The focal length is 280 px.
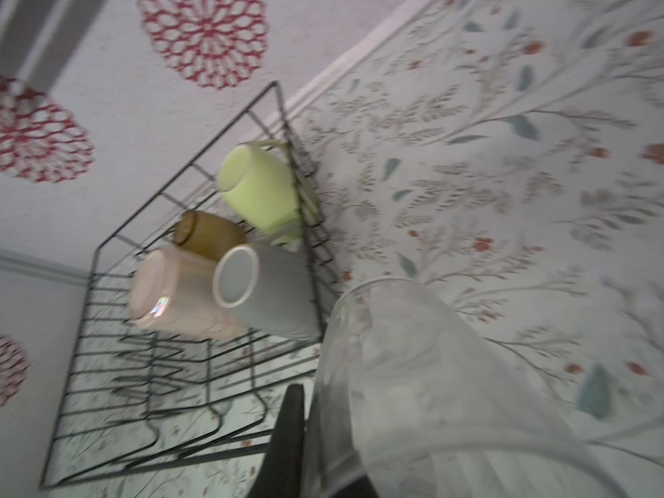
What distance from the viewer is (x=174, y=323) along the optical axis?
0.904 ft

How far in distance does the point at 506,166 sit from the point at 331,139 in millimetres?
229

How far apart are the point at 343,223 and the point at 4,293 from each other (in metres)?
0.861

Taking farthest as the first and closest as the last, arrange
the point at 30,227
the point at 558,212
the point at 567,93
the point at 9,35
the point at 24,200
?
the point at 30,227, the point at 24,200, the point at 9,35, the point at 567,93, the point at 558,212

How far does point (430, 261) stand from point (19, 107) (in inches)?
25.34

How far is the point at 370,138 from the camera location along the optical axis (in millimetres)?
371

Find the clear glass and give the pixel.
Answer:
[413,388]

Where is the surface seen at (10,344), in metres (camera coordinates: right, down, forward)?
(-0.749, 0.207, 0.600)

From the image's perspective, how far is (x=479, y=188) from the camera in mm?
279

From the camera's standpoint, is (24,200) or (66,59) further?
(24,200)

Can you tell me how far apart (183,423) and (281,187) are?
1.152 ft

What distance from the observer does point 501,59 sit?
12.13 inches

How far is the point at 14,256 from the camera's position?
0.639 m

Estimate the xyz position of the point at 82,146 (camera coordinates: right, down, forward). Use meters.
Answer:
(-0.457, -0.176, 0.474)

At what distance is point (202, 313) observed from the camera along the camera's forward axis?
28.8 centimetres

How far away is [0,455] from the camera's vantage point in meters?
0.533

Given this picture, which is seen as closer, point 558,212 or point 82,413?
point 558,212

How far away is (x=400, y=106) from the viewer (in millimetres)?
361
